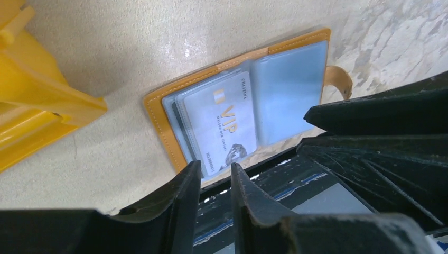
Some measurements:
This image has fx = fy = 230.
Is the width of the credit card too great for fingers that open to 7 cm? Write 1 for yes and 0 for no. Answer: 0
Using the wrist camera's axes, express the position of the credit card at (218, 105) relative to the card holder at (274, 58) as left/right, up/down and forward/back distances. (in centimeters) Answer: Left: 4.3 cm, down: 3.7 cm, back: 0.2 cm
